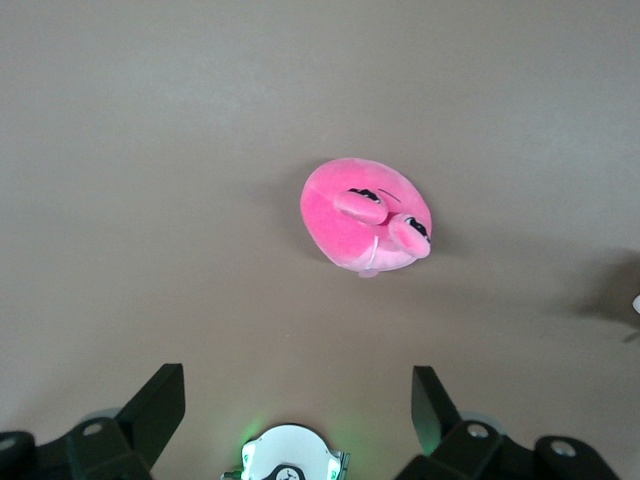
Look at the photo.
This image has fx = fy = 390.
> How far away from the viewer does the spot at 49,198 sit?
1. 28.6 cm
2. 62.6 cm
2
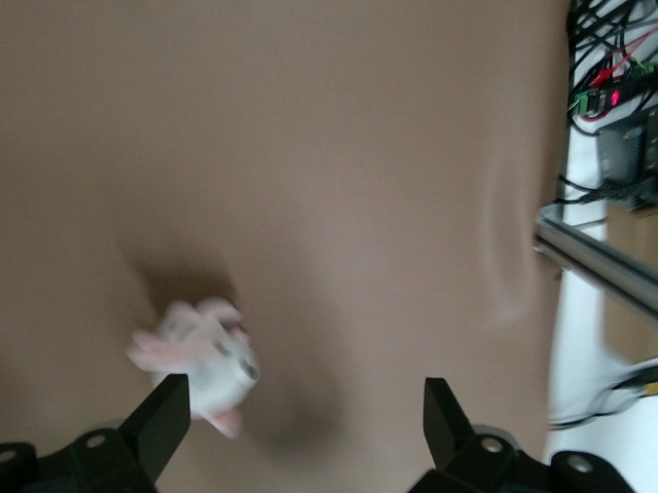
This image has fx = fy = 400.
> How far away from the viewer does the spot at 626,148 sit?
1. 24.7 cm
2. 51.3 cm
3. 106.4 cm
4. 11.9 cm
2
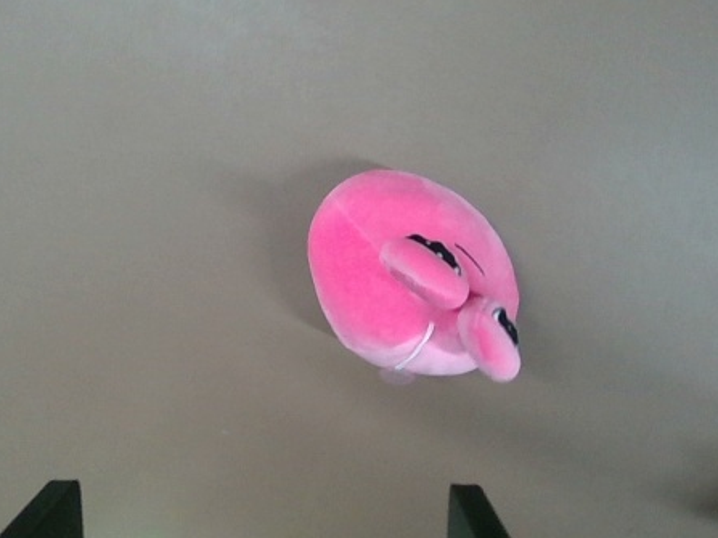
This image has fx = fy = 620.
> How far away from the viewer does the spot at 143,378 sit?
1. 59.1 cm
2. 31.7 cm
1
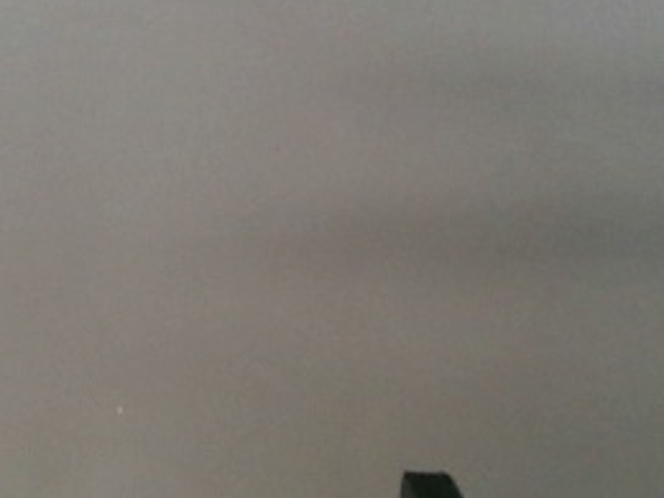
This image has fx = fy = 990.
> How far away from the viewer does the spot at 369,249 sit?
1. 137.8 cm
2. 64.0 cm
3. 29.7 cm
2
